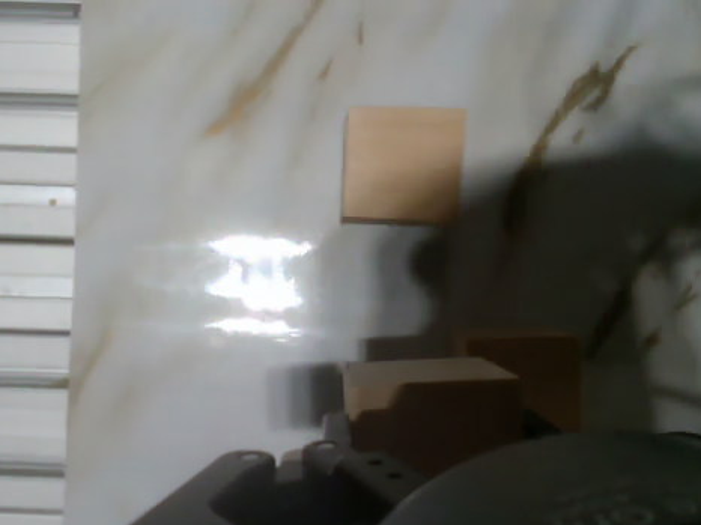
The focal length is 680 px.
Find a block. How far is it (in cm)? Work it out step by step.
Position in the image: (402, 140)
Edge pixels: (345, 162), (461, 167)
Span in pixels = sqrt((461 - 345)^2 + (167 - 162)^2) = 116 px
Actual span ≈ 4.9 cm
Depth = focal length * actual span / span in pixels = 680 * 4.9 / 116 = 28.7 cm
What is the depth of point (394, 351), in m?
0.339
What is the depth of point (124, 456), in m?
0.340
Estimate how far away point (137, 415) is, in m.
0.340
